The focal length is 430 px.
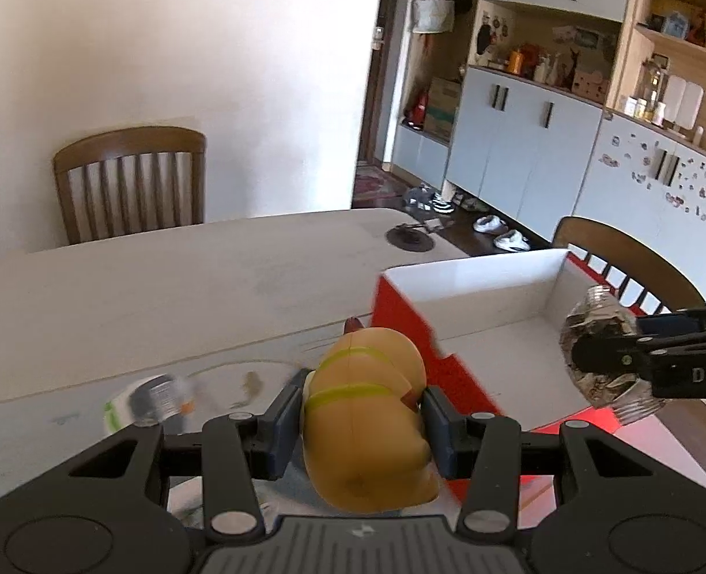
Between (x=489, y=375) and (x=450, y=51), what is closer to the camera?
(x=489, y=375)

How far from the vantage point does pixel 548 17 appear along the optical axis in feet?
6.752

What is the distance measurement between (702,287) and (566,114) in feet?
3.579

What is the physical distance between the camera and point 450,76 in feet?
8.813

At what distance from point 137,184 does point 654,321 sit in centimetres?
126.9

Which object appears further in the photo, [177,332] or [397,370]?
[177,332]

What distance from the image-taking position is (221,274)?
55.9 cm

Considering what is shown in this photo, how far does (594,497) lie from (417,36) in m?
3.301

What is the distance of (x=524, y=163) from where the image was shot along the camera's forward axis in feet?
7.268

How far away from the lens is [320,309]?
20.61 inches

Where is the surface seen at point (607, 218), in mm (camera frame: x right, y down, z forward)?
(1238, -341, 1833)

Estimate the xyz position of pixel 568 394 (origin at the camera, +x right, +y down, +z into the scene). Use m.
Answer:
(0.246, 0.122, 0.440)

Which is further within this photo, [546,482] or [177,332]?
[177,332]

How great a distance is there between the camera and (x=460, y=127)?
2.567 meters

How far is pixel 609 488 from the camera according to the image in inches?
2.38

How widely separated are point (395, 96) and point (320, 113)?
1.908 m

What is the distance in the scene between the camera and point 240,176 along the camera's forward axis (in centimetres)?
132.1
